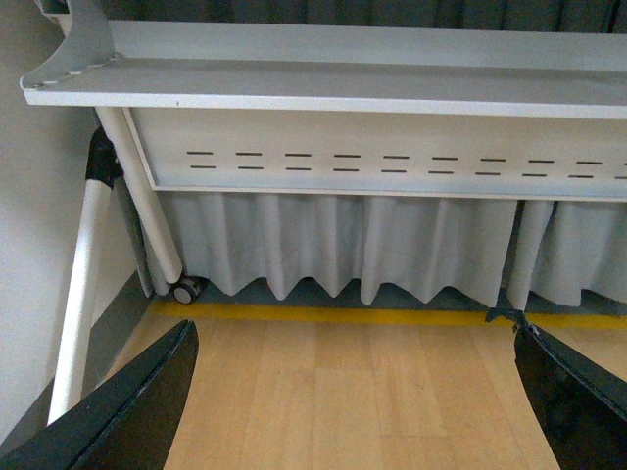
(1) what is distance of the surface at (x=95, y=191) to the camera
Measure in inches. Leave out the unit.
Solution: 24.5
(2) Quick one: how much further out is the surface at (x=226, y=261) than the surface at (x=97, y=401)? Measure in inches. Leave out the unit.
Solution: 31.2
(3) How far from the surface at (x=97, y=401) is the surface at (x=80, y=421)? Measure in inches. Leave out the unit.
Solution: 0.2
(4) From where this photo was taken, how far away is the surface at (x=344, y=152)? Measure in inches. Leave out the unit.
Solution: 28.3
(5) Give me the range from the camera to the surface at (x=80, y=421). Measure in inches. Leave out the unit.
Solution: 2.6
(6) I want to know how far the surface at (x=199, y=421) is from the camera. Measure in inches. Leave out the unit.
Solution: 27.0
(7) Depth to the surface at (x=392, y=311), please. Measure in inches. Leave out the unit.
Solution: 35.7
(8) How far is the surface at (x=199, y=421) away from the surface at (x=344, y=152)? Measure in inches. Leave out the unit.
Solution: 21.6
